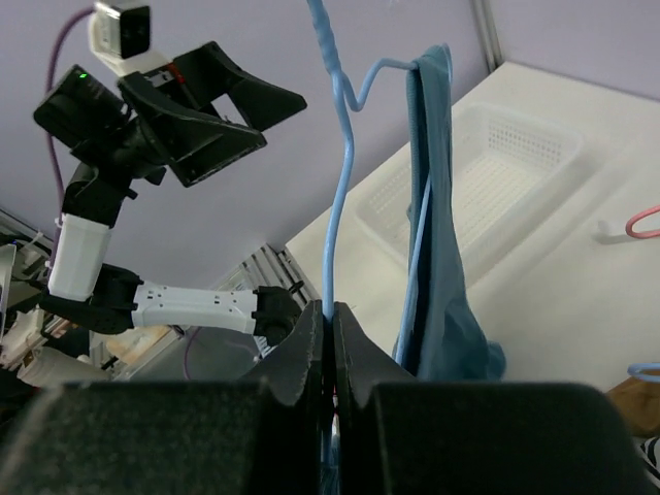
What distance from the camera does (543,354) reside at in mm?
576

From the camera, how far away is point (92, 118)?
38.7 cm

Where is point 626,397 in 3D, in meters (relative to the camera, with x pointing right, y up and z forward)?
(0.358, -0.178, 0.489)

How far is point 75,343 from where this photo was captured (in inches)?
47.53

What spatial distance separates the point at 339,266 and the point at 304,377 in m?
0.784

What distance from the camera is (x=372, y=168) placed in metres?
1.036

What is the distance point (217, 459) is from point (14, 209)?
0.885 m

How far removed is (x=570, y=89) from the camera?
83.3cm

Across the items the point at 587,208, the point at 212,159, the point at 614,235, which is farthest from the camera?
the point at 587,208

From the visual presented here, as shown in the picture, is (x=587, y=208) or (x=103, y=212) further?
(x=587, y=208)

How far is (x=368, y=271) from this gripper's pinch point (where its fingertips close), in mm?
669

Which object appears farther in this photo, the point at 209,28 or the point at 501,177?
the point at 501,177

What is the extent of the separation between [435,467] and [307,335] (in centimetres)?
7.5

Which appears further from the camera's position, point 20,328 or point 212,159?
point 20,328

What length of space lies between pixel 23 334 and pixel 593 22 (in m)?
1.689

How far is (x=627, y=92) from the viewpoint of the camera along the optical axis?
761 mm

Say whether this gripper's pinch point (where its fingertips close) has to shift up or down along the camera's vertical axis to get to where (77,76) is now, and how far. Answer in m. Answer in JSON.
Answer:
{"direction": "up", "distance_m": 0.181}

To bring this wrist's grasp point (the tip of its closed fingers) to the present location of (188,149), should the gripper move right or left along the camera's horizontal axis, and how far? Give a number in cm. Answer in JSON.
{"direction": "left", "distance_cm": 12.4}

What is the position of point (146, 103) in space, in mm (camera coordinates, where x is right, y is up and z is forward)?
(-150, 119, 320)

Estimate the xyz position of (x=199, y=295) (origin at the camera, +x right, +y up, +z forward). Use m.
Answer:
(-0.223, -0.072, 0.667)

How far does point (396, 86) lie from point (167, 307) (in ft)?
2.285

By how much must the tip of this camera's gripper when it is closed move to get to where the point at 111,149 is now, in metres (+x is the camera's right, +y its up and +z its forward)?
(-0.228, 0.126, 0.265)

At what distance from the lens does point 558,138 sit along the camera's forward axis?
0.666 m

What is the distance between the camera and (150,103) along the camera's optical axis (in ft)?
1.051

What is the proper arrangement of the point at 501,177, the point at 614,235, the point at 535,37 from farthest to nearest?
the point at 535,37 > the point at 501,177 > the point at 614,235

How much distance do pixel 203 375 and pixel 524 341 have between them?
641 millimetres

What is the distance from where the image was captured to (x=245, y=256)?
1.018 meters
